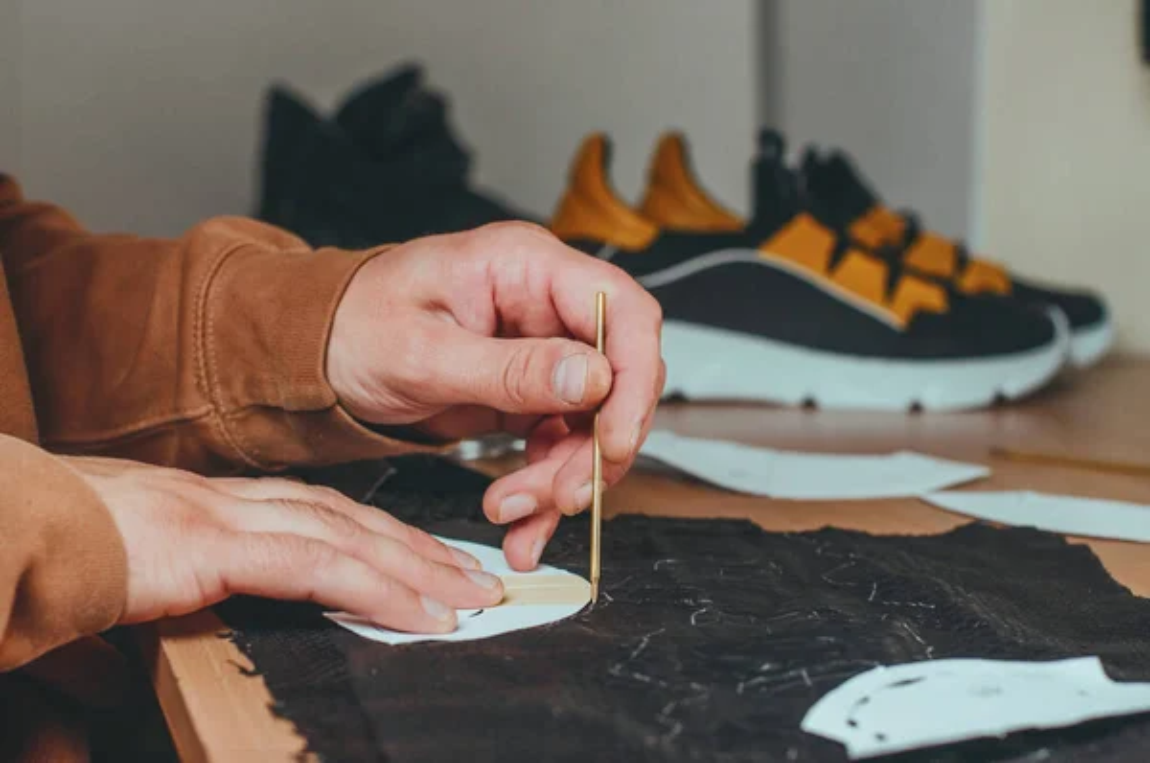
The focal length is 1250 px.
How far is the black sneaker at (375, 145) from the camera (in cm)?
156.2
